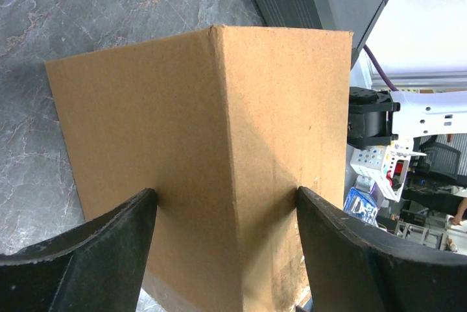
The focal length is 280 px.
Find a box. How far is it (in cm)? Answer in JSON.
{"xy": [203, 112], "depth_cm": 10.2}
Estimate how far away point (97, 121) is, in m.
0.17
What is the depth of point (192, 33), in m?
0.09
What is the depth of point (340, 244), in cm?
8.7
